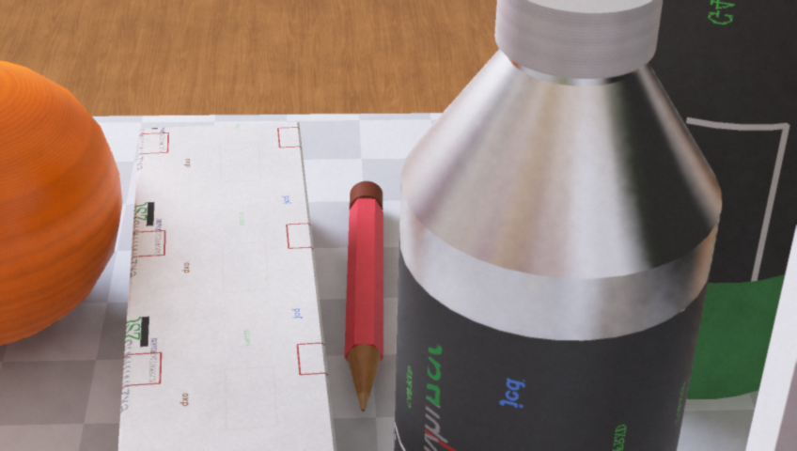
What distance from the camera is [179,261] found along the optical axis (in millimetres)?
366

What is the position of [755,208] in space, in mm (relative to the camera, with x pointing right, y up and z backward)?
(88, 4, -342)

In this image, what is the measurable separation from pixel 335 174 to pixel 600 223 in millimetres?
222

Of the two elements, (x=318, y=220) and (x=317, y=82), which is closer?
(x=318, y=220)

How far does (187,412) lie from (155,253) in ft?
0.207

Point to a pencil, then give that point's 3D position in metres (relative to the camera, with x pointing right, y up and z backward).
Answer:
(365,287), at (-0.010, -0.018, -0.399)

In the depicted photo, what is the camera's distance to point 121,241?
43.2 cm

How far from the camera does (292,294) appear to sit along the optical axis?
0.355m

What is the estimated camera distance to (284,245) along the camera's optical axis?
1.223 ft

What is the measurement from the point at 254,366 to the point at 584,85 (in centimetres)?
12.1

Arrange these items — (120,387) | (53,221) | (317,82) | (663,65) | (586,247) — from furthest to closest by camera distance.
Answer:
(317,82), (120,387), (53,221), (663,65), (586,247)

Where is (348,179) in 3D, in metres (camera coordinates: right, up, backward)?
(-0.017, 0.015, -0.464)

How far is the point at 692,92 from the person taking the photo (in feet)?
1.070

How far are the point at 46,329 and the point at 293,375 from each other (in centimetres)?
10.1

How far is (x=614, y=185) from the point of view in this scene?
253 mm

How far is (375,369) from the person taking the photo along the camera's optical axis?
0.376 meters

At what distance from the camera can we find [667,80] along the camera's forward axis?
1.074ft

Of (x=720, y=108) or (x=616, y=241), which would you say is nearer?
(x=616, y=241)
